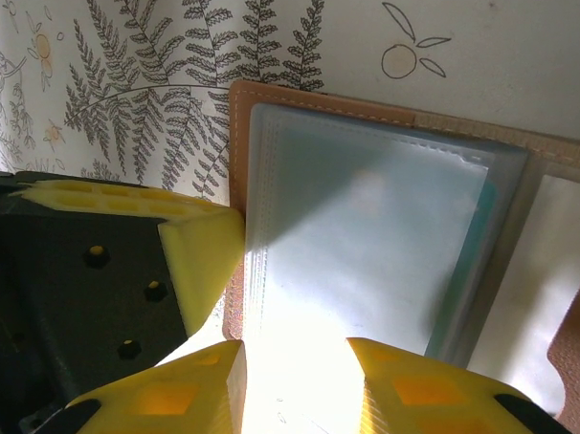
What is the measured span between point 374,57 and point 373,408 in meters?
0.078

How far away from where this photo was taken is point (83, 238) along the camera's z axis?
3.41 inches

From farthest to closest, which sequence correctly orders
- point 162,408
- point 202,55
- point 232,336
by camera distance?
point 232,336, point 202,55, point 162,408

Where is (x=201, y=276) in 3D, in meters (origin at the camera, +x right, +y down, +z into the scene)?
(-0.025, 0.017, 0.106)

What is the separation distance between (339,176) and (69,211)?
0.066m

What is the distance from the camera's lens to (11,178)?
0.109 m

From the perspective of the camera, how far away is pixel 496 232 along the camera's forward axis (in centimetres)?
8.5

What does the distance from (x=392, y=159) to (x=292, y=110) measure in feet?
0.105

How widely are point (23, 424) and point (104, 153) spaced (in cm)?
11.9

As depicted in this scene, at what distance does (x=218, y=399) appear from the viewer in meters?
0.064

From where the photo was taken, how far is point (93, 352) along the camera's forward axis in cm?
9.5

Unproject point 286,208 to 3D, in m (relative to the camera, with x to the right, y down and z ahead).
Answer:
(-0.001, -0.002, 0.107)

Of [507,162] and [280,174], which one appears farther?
[280,174]

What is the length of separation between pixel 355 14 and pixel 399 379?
3.29 inches

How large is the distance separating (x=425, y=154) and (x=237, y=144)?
67mm

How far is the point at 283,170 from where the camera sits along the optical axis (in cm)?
10.4

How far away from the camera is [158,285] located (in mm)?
99

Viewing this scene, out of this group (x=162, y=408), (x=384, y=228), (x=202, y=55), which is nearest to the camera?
(x=162, y=408)

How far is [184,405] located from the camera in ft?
0.229

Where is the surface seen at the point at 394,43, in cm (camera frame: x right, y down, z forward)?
(2.5, -4.1, 8.8)

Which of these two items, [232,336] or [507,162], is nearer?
[507,162]

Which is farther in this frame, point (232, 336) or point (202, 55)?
point (232, 336)

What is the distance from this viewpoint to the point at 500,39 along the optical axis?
7.6 centimetres
